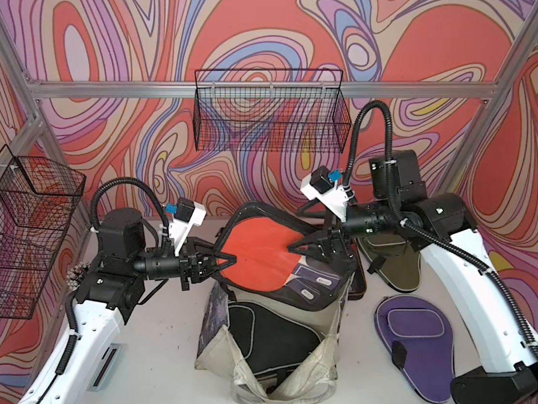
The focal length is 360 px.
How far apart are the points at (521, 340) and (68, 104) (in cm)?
107.3
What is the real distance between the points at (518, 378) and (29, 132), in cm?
106.7
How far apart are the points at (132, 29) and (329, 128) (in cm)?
52.4
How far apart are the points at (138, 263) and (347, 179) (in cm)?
36.2
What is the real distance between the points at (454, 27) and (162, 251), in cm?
84.1
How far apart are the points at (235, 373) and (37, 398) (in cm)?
31.7
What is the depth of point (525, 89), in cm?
84.8
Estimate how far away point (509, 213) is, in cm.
88.3
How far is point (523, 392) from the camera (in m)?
0.409
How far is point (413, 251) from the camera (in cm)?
51.2
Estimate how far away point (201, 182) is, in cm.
115.6
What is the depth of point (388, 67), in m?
0.892
